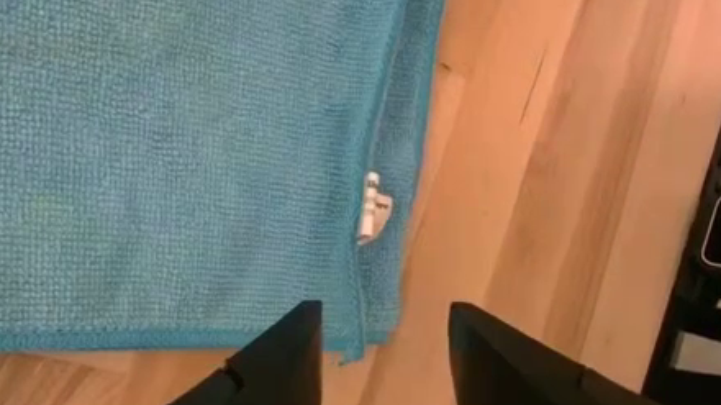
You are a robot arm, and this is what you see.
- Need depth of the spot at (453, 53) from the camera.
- Depth: 21.3 cm.
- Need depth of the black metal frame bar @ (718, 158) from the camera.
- Depth: 32.1 cm.
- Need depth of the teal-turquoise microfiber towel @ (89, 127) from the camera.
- Depth: 14.7 cm.
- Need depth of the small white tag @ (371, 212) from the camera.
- Depth: 19.5 cm.
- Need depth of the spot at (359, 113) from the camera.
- Depth: 19.3 cm.
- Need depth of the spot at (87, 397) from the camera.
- Depth: 15.0 cm.
